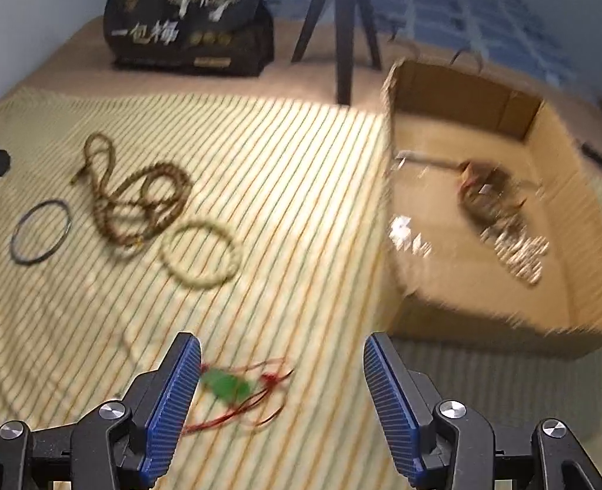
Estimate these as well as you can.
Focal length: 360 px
- the spot at (x=496, y=59) distance from viewpoint (cm): 51
- the spot at (x=435, y=110) depth from viewpoint (cm): 34
- Euclidean distance the spot at (x=356, y=270) to the spot at (x=56, y=212) (cm): 26
- the spot at (x=80, y=11) compared to the spot at (x=301, y=271), nearer: spot at (x=301, y=271)
- the spot at (x=56, y=212) z distance from camera (cm): 27
- distance from camera to the spot at (x=92, y=145) (cm): 33
- line length the spot at (x=301, y=271) to the spot at (x=496, y=59) (cm): 56
- the spot at (x=356, y=270) z distance from camera (cm): 24
